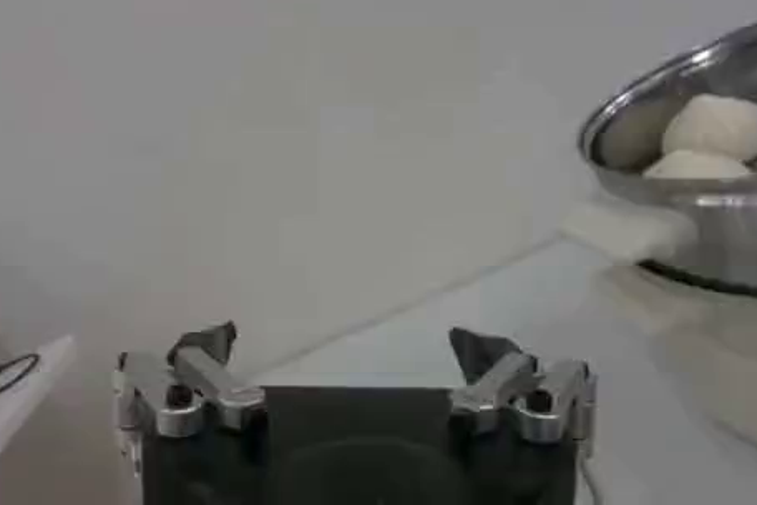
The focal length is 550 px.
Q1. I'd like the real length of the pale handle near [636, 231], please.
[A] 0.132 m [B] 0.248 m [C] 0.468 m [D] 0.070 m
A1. [D] 0.070 m

